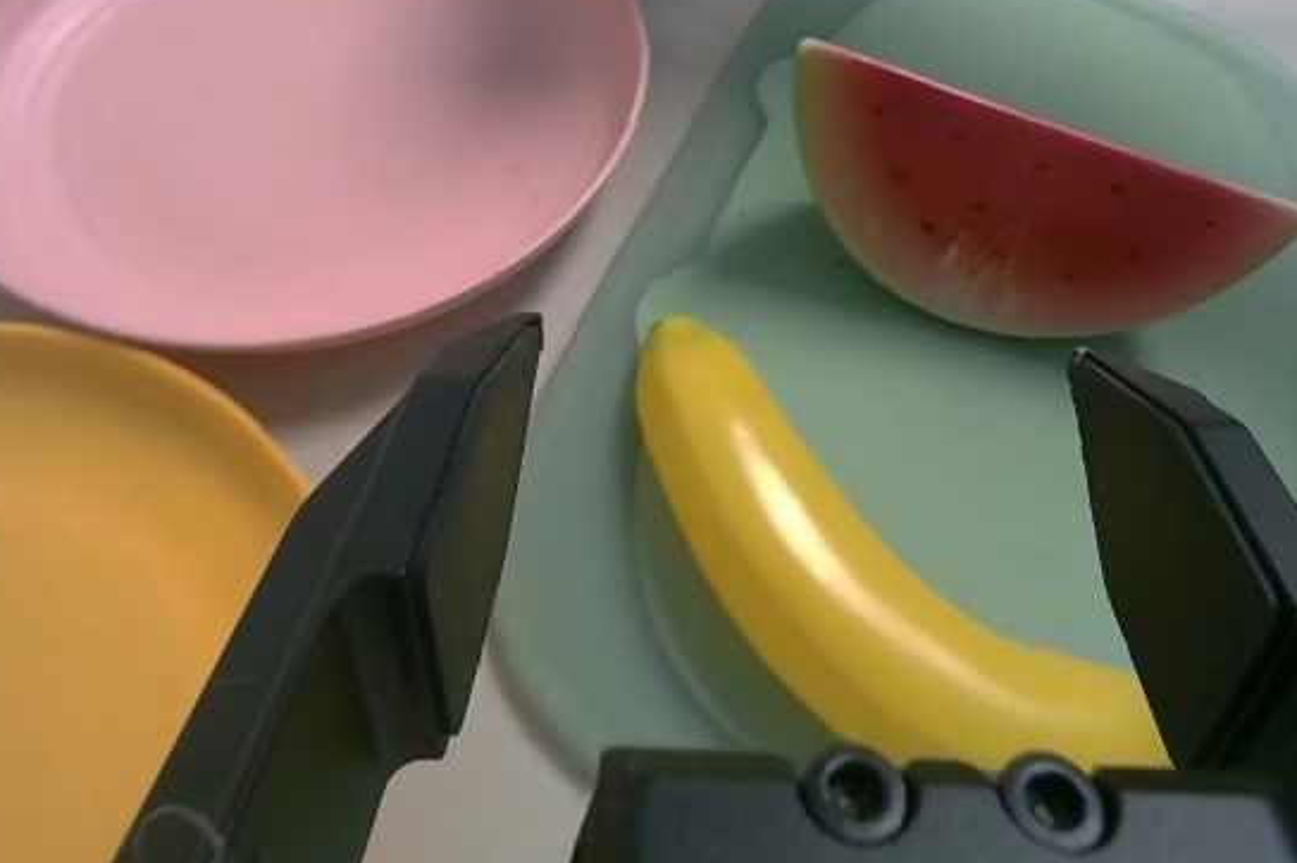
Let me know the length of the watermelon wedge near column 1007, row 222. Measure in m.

0.113

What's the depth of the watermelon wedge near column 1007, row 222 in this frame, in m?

0.245

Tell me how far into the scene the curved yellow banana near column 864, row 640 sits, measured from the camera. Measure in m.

0.194

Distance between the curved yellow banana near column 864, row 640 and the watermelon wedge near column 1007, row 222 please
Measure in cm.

11.4

